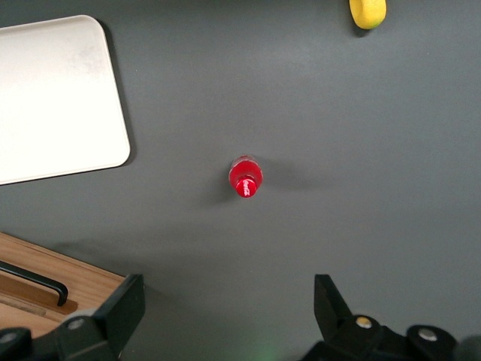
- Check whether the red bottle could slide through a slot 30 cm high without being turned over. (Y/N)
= Y
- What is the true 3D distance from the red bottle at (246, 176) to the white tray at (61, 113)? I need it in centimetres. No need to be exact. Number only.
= 39
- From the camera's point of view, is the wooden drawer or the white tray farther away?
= white tray
